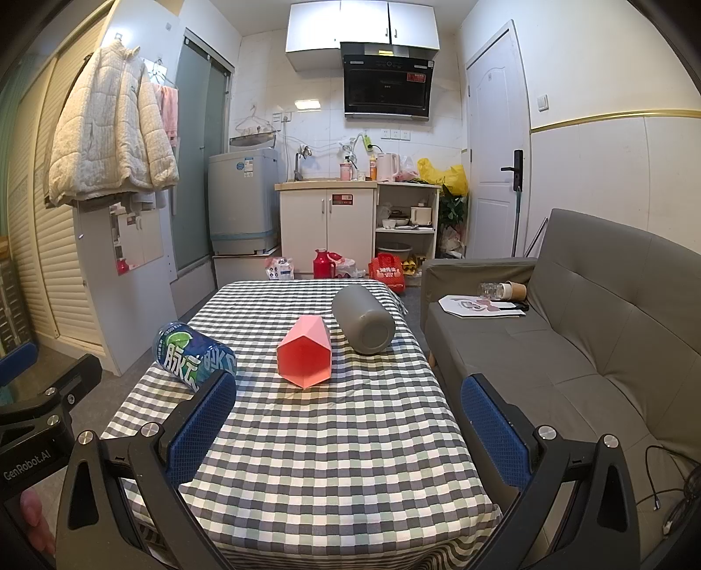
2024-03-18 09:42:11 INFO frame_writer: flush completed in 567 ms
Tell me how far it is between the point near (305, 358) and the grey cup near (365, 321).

Measured point to point, the point near (305, 358) and the grey cup near (365, 321) are 9.4 centimetres apart.

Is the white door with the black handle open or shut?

It is shut.

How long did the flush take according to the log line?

567 ms

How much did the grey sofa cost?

The photo can't tell us that.

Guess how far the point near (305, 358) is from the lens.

Measured from the camera, the point near (305, 358) is 29.6 centimetres away.

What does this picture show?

A small room with a checked cloth-covered table holding a pink hexagonal container, a grey container and a blue labelled item, with a grey sofa on the right and a kitchen area behind.

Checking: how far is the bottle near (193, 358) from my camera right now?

The bottle near (193, 358) sits 24.6 centimetres from the camera.

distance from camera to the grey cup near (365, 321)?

The depth at the grey cup near (365, 321) is 34.8 centimetres.

